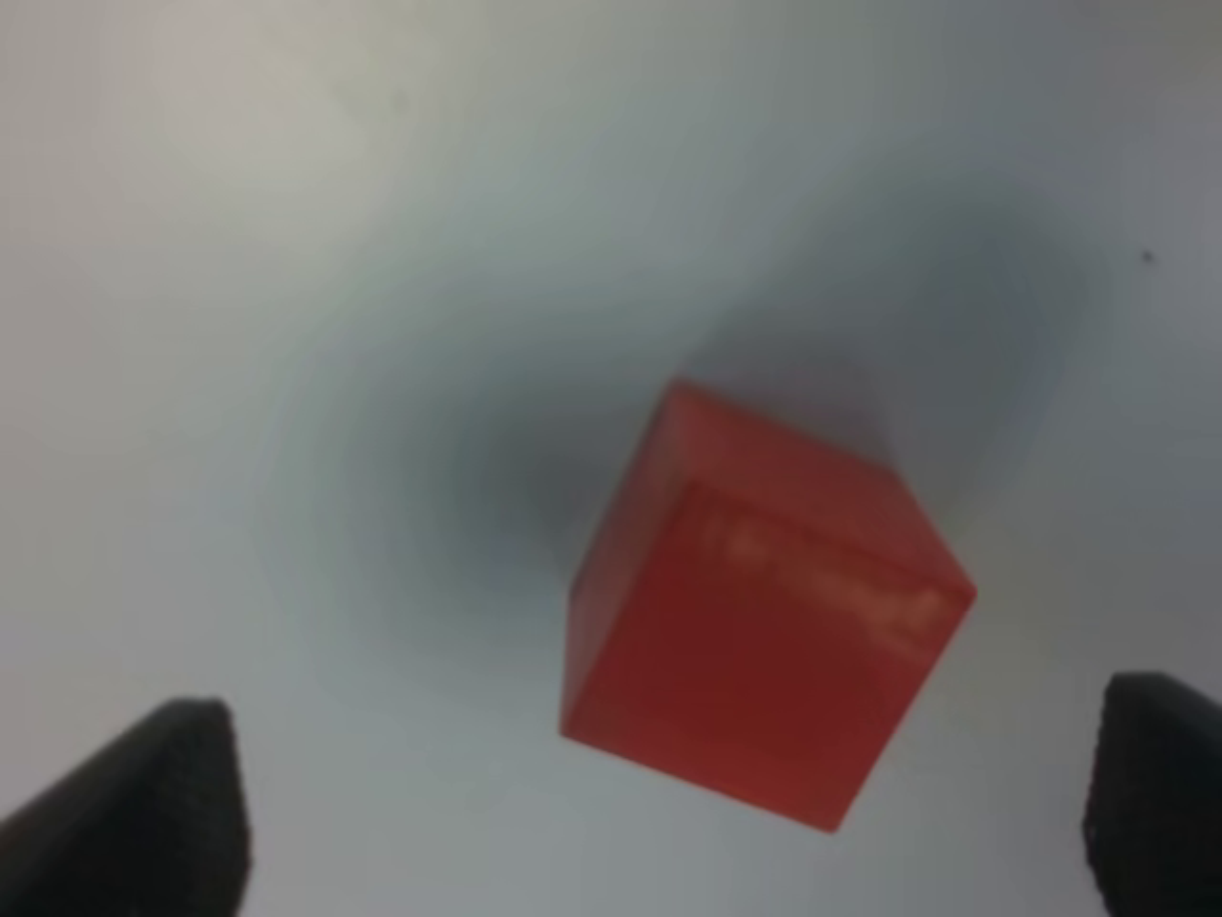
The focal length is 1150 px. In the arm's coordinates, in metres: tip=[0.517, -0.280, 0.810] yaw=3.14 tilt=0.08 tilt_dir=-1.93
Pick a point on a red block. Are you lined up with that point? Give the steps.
Red block: at (764, 612)
Spot straight below the gripper: (639, 659)
Error right in the image ~ 0.015 m
Error up in the image ~ 0.006 m
Image right, in the arm's axes = (cos(yaw), sin(yaw)) = (cos(3.14), sin(3.14)) = (-1.000, 0.002)
Image up, in the arm's axes = (-sin(yaw), cos(yaw)) = (-0.002, -1.000)
Move = error right * image right + error up * image up = 0.015 * (-1.000, 0.002) + 0.006 * (-0.002, -1.000) = (-0.015, -0.006) m
New position = tip + move = (0.517, -0.280) + (-0.015, -0.006) = (0.502, -0.286) m
Length of the move = sqrt((-0.015)**2 + (-0.006)**2) = 0.016 m
Lined up (within 0.02 m)? 0.016 < 0.02, so yes
